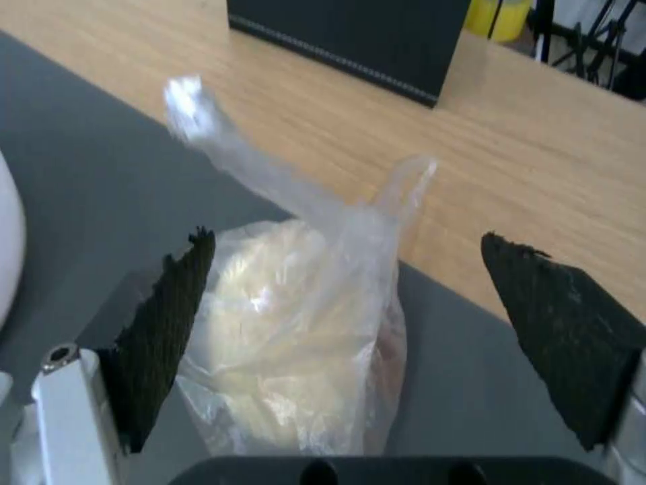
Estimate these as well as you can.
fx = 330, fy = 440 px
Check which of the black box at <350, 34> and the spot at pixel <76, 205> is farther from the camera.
The black box at <350, 34>
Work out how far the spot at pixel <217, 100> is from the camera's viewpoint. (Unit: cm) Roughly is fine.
25 cm
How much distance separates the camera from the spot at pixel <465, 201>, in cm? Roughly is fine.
24 cm
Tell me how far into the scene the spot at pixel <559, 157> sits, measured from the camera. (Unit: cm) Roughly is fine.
27 cm
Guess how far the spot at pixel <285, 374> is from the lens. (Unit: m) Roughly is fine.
0.16 m
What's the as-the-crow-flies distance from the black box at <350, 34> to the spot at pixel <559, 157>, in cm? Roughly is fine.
19 cm
